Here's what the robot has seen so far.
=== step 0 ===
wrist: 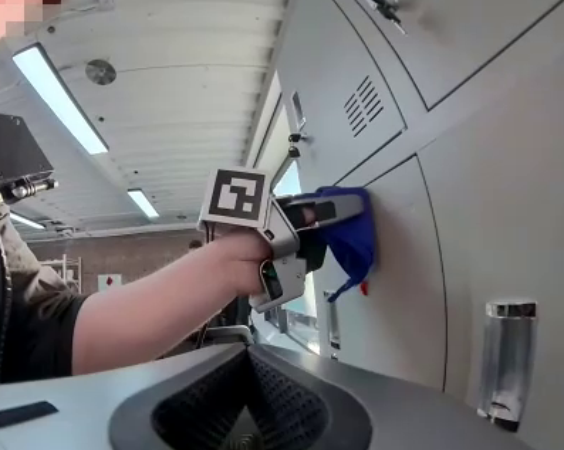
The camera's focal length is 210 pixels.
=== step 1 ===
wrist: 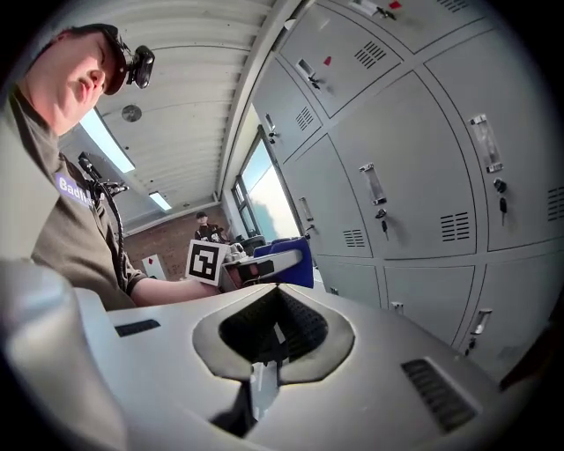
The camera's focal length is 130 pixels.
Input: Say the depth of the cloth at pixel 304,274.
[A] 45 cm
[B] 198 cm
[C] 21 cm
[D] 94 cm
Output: [C]
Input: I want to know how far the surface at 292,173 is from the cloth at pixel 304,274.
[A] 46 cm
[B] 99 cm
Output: [A]
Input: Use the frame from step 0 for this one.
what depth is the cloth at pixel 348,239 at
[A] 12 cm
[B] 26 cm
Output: [B]
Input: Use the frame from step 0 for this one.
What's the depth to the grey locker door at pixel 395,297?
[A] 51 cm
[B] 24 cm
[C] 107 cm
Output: [B]
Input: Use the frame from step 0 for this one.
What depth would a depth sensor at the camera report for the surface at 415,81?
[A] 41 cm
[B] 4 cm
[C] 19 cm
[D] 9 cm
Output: [C]
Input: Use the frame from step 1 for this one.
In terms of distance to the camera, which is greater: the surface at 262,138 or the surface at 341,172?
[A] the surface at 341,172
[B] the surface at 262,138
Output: [B]
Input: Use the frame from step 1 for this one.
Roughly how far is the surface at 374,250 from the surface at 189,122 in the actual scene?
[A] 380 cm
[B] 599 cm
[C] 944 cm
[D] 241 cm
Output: [D]
